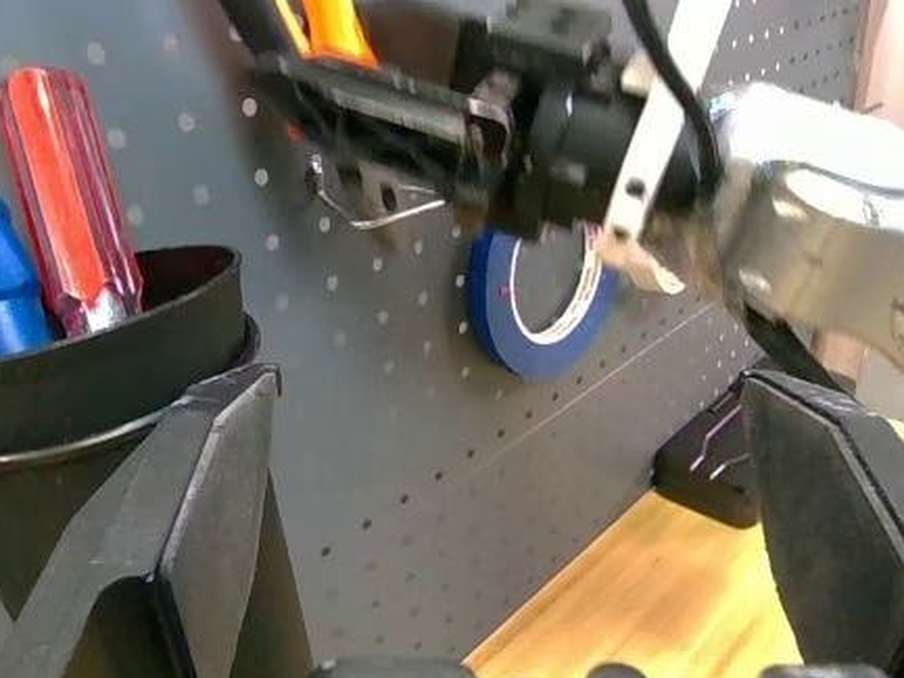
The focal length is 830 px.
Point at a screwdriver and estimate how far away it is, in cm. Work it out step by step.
Position in the image: (44, 109)
Edge pixels: (26, 209), (112, 185)
Span in pixels = √((112 − 26)² + (209 − 185)²) = 89 px
True span ≈ 2.1 cm
Distance from the camera = focal length × true span / span in pixels = 830 × 2.1 / 89 = 19.6 cm
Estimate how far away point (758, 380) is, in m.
0.119
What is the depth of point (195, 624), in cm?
8.5
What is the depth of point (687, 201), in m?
0.247
